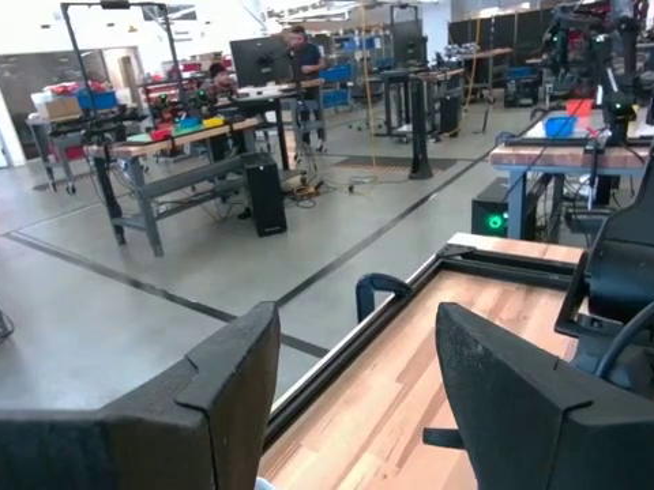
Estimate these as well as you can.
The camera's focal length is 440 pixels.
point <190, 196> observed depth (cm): 396
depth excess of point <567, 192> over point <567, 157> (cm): 112
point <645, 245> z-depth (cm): 29
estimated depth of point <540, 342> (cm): 62
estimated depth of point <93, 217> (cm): 475
